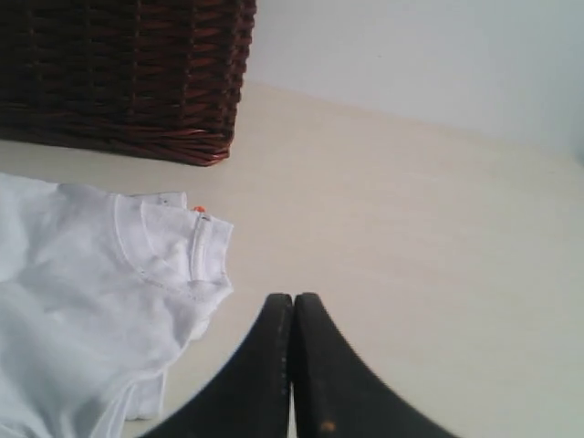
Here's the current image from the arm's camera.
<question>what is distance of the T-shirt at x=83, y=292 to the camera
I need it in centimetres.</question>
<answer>It's about 30.4 centimetres away.</answer>
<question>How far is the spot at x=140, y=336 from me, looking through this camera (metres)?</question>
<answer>The spot at x=140, y=336 sits about 0.293 metres away.</answer>
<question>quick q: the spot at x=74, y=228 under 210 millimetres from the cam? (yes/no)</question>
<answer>No</answer>
